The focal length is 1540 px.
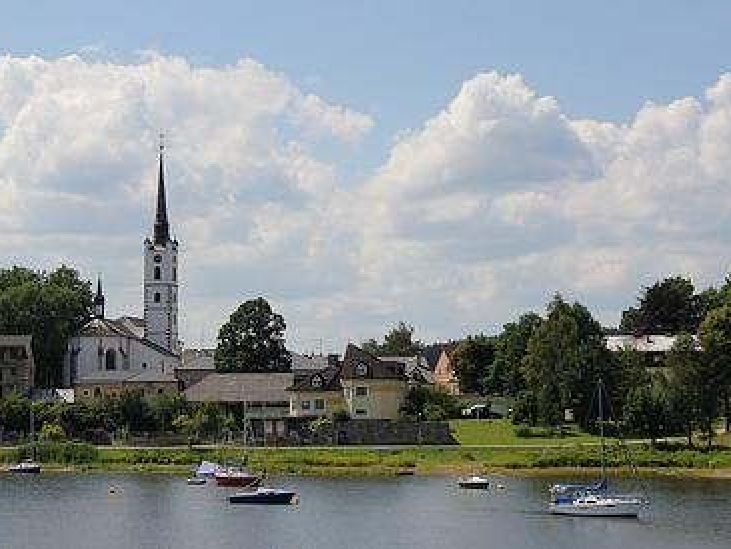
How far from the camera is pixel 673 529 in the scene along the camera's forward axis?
69432 mm

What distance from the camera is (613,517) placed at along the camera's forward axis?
75.9 meters

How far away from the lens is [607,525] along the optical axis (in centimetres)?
7326

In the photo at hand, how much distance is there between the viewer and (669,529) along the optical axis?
2741 inches

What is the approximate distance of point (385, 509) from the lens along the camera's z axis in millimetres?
78036

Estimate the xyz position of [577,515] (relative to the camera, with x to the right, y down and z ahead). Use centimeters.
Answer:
(1042, 1185, 7599)

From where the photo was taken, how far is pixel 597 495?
78014 millimetres

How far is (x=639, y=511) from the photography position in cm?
7668

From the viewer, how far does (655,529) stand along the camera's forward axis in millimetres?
70168

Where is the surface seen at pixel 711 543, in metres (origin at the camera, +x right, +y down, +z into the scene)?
(14.30, 11.13, 64.07)

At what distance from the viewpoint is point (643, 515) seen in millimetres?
75804
